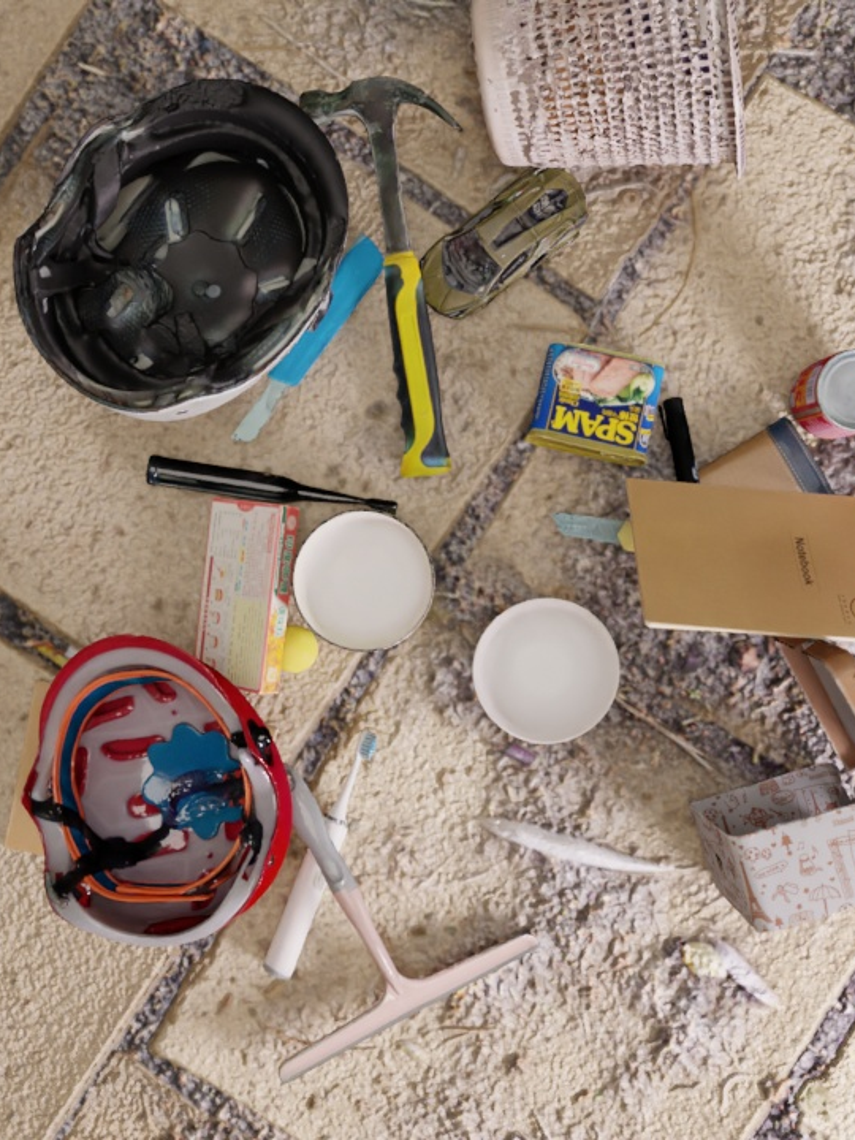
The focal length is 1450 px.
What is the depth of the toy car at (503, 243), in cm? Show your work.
Edge pixels: (425, 299), (577, 182)
True size across the view ≈ 16.0 cm
Size in the image = sqrt((577 - 425)^2 + (299 - 182)^2) = 192 px
Depth = focal length * true size / size in the image = 1450 * 16.0 / 192 = 120.8 cm
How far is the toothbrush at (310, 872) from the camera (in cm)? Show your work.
Edge pixels: (369, 731), (277, 978)
True size across the view ≈ 22.3 cm
Size in the image = sqrt((369 - 277)^2 + (978 - 731)^2) = 264 px
Depth = focal length * true size / size in the image = 1450 * 22.3 / 264 = 122.5 cm
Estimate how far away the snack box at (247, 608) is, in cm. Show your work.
Edge pixels: (257, 501), (237, 687)
True size across the view ≈ 15.5 cm
Size in the image = sqrt((257 - 237)^2 + (687 - 501)^2) = 187 px
Depth = focal length * true size / size in the image = 1450 * 15.5 / 187 = 120.2 cm
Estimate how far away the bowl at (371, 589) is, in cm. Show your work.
Edge pixels: (292, 580), (433, 580)
True size across the view ≈ 11.7 cm
Size in the image = 433 - 292 = 141 px
Depth = focal length * true size / size in the image = 1450 * 11.7 / 141 = 120.3 cm
